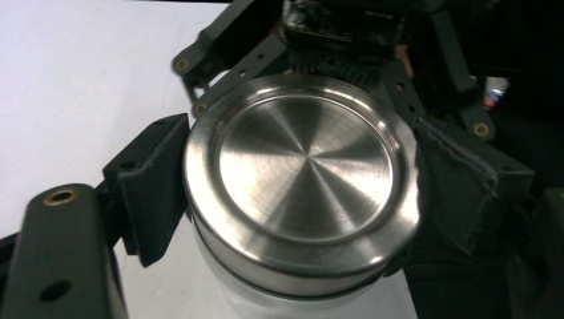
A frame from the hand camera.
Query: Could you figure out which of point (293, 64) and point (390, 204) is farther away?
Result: point (293, 64)
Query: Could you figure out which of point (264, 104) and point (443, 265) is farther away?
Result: point (443, 265)
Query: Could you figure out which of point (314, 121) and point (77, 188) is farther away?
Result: point (314, 121)
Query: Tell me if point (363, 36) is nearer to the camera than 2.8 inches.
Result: no
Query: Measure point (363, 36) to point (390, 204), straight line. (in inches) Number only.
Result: 3.8
